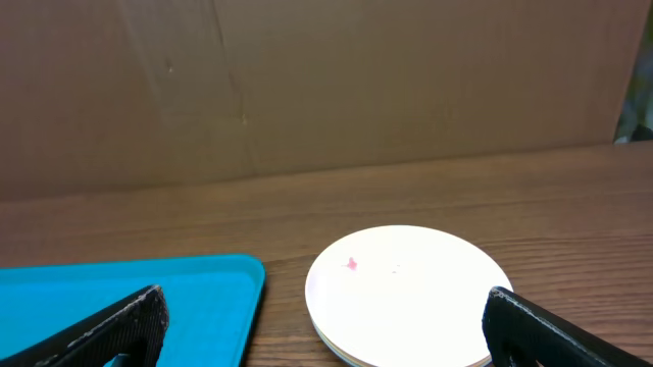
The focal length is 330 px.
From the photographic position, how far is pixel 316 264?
0.34 meters

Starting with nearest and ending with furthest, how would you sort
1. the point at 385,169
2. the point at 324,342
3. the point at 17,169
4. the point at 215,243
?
the point at 324,342
the point at 215,243
the point at 385,169
the point at 17,169

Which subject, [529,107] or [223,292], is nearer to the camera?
[223,292]

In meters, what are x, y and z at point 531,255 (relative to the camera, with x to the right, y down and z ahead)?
(0.223, 0.079, 0.353)

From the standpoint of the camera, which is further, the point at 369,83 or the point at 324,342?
the point at 369,83

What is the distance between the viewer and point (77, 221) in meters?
0.58

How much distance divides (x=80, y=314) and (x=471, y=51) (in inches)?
24.63

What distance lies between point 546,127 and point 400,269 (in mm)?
409

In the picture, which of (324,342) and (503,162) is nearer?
(324,342)

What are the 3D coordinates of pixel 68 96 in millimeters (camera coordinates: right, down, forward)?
(-466, -157, 600)

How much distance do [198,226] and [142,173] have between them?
25.0 centimetres

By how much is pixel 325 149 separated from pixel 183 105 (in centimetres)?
26.8

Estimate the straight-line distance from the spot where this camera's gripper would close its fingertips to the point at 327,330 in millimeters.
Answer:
195

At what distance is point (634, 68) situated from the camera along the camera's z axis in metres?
0.50

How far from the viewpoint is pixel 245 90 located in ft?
1.87

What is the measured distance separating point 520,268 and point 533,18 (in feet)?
1.23

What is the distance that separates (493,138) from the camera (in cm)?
57.3

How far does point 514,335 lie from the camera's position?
3.15 inches

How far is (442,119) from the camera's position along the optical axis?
56.5 centimetres

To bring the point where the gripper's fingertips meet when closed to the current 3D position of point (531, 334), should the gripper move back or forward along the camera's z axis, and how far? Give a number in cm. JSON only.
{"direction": "back", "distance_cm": 2.1}

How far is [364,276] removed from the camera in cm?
34.0

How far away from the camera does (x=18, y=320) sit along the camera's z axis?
367 millimetres

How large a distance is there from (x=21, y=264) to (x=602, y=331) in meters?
0.69

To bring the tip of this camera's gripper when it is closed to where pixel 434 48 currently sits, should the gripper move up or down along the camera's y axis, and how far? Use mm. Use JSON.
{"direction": "up", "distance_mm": 243}

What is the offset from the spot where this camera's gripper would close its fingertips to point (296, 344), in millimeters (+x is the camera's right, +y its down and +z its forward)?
(-24, 110, 200)

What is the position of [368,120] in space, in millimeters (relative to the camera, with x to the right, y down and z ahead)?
(79, -107, 578)

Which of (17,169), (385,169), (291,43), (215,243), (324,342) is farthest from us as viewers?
(17,169)
